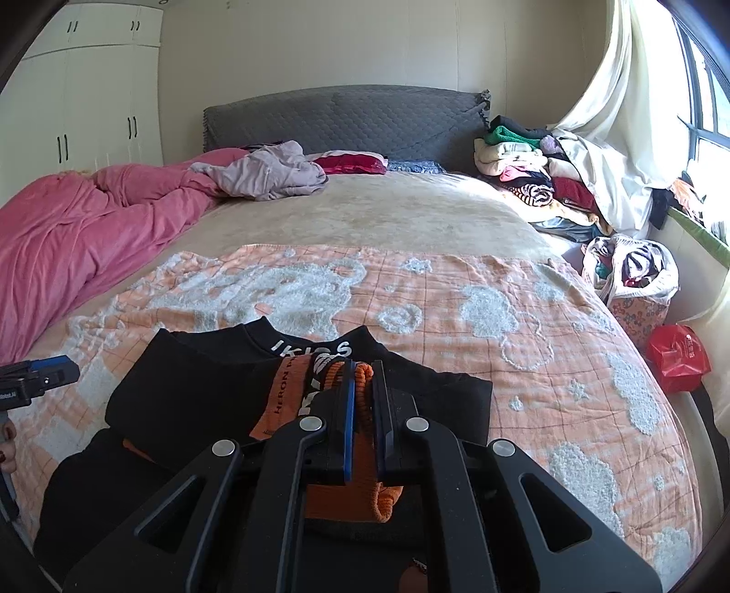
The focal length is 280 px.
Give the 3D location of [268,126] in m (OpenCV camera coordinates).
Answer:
(-0.694, -1.270, 1.699)

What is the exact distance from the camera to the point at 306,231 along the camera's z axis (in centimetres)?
68.4

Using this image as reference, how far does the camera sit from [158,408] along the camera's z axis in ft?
0.681

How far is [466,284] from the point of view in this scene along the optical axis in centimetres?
45.7

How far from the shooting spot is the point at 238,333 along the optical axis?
1.053 feet

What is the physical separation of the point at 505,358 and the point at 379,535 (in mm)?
243

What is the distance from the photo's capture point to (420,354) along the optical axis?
320 millimetres

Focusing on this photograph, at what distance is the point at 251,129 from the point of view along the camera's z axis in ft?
5.620

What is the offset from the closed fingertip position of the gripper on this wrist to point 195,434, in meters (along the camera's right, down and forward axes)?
(-0.149, 0.083, 0.065)

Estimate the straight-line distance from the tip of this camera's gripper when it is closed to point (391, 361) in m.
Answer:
0.172

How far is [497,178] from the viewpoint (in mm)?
1342

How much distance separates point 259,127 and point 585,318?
7.210 feet

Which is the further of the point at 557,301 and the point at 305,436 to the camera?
the point at 557,301

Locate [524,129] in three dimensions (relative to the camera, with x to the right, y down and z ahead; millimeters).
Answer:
(949, -1000, 1225)

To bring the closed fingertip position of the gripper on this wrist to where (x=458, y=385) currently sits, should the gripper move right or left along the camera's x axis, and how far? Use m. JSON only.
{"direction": "right", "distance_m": 0.092}

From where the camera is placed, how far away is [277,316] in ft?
1.241

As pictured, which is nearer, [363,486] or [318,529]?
[363,486]

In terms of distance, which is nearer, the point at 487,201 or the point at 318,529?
the point at 318,529

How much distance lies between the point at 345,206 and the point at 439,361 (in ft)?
2.290

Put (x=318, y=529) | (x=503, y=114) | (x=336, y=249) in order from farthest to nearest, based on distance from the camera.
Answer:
(x=503, y=114) > (x=336, y=249) > (x=318, y=529)

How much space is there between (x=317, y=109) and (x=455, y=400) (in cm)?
203.1

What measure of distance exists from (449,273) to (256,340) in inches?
13.69

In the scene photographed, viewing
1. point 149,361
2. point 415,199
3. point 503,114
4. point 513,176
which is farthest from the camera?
point 503,114

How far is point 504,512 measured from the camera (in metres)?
0.042

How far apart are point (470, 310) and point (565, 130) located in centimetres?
171.6

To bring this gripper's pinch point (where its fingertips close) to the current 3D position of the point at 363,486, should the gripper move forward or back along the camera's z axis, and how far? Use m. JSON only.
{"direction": "back", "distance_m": 0.048}

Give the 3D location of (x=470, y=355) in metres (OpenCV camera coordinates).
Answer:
(0.128, 0.067, 0.312)
